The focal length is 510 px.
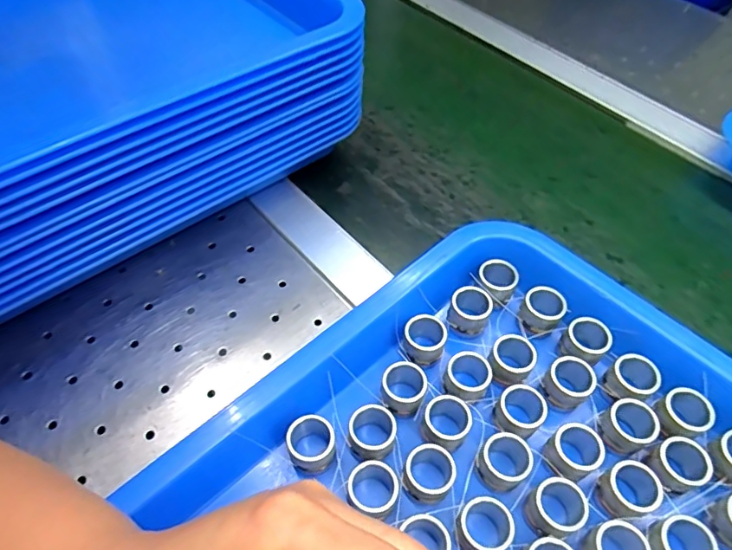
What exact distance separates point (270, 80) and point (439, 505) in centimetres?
26.1

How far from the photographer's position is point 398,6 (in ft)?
2.31

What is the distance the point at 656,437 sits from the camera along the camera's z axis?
269 millimetres

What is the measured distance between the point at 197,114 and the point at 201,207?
6.8 cm

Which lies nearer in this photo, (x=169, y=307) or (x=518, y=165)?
(x=169, y=307)

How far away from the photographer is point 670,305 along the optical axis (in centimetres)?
36.5

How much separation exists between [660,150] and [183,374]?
0.45 meters

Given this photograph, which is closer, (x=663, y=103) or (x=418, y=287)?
(x=418, y=287)

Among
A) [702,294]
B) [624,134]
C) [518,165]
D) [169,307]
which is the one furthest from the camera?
[624,134]

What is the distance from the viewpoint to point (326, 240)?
0.37m

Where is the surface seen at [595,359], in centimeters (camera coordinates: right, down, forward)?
(13.5, 5.0, 30.3)

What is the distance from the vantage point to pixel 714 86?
52.5cm

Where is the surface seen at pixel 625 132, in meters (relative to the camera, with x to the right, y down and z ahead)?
(0.241, -0.132, 0.490)

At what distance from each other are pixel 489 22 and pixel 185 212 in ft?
1.46

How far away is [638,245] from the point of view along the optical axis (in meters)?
0.40

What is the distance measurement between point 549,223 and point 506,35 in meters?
0.29

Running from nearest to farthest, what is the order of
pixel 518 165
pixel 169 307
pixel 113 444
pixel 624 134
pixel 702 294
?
pixel 113 444 < pixel 169 307 < pixel 702 294 < pixel 518 165 < pixel 624 134

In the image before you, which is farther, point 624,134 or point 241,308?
point 624,134

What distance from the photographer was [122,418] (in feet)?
0.94

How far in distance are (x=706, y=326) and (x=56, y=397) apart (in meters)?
0.42

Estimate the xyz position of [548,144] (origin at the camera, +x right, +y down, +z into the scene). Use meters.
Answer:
(0.163, -0.116, 0.468)

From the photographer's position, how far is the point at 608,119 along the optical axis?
19.72 inches

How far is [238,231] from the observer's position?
374 mm
